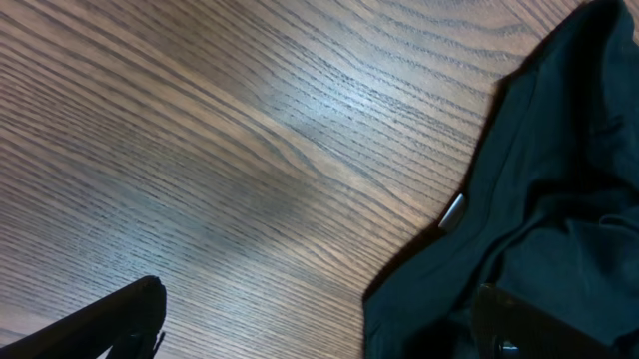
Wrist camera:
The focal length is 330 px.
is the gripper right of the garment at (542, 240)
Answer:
no
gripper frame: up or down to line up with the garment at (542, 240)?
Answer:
Move the gripper down.
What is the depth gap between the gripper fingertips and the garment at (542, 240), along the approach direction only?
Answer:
0.117 metres ahead.
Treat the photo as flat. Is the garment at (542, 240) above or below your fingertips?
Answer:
The garment at (542, 240) appears above the fingertips in the photo.
